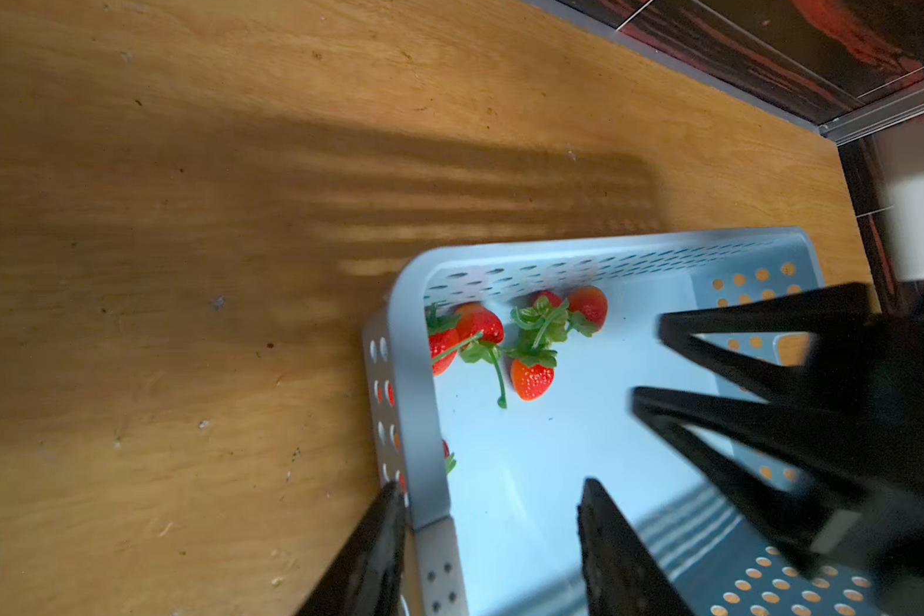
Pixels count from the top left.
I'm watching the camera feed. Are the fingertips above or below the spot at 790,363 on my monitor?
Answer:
below
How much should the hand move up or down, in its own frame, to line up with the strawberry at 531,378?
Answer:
2.2 in down
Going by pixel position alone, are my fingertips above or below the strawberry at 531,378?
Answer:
below
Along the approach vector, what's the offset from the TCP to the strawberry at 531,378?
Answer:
~4.0 in
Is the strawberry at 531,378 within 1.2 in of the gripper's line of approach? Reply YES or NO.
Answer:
NO
